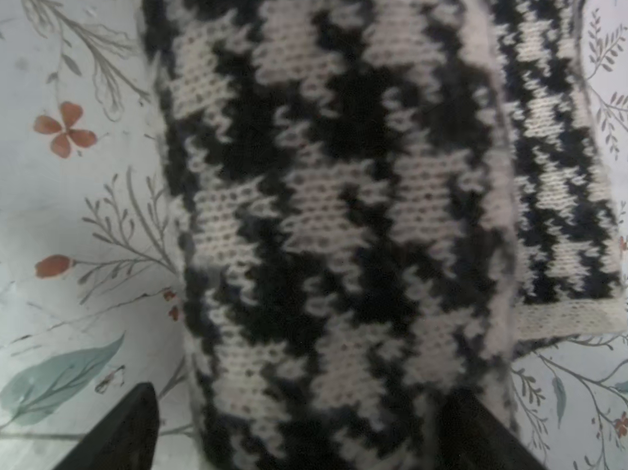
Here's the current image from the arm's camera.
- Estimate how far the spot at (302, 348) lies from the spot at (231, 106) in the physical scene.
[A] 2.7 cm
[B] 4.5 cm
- B
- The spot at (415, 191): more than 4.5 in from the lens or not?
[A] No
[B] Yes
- A
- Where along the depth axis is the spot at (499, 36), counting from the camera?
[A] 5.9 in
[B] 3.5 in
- A
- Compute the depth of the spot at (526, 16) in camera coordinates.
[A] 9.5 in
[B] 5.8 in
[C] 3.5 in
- B
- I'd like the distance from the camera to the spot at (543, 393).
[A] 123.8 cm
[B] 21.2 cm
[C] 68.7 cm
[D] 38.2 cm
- B
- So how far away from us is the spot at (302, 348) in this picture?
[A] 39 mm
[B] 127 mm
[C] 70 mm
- C
